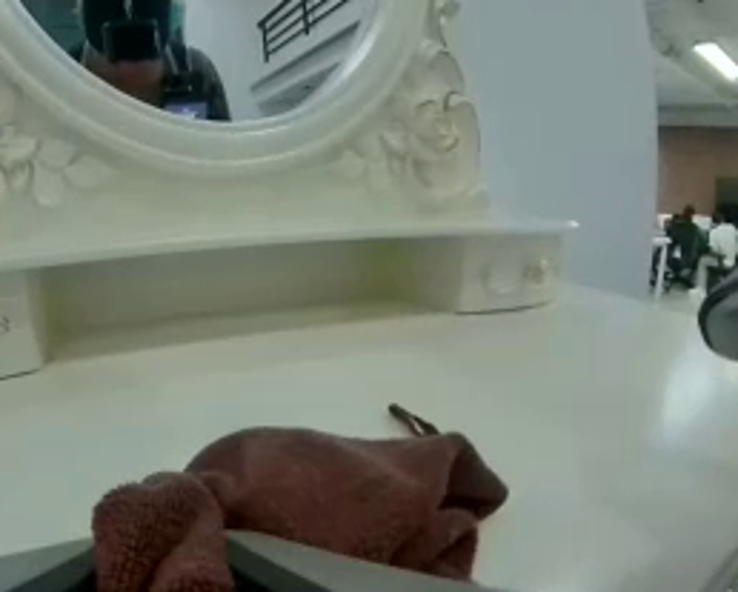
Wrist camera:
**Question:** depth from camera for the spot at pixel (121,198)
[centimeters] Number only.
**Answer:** 34.3

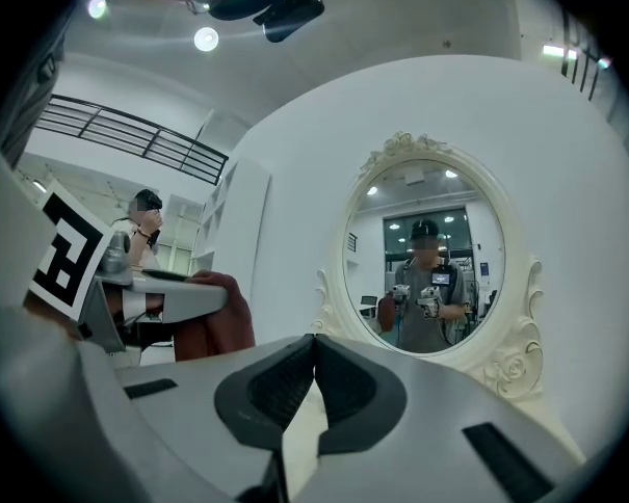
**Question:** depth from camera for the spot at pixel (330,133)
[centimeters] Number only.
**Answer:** 73.5

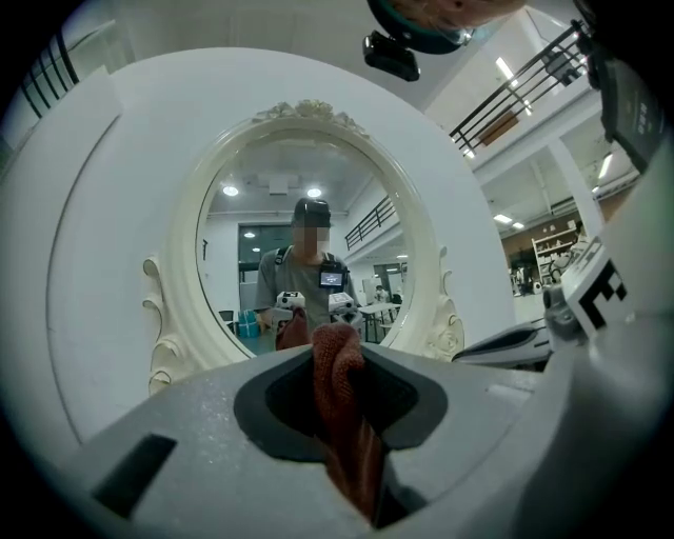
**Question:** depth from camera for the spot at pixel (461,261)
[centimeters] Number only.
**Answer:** 36.4

